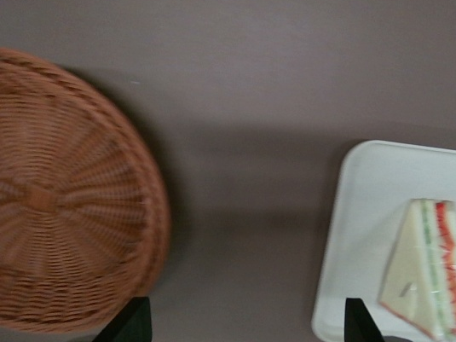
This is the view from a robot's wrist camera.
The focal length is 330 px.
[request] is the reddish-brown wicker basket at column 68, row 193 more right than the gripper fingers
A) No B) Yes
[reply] A
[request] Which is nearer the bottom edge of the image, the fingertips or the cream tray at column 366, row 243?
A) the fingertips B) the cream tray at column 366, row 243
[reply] A
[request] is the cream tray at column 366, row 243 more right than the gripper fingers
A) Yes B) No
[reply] A
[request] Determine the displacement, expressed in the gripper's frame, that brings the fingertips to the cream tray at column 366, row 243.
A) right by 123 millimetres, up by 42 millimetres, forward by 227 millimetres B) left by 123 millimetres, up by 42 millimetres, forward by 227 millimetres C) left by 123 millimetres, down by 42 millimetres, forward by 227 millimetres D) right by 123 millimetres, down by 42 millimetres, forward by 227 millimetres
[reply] D
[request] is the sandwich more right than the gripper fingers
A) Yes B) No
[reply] A
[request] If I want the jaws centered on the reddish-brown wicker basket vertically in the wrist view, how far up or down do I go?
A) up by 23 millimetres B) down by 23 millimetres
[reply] A
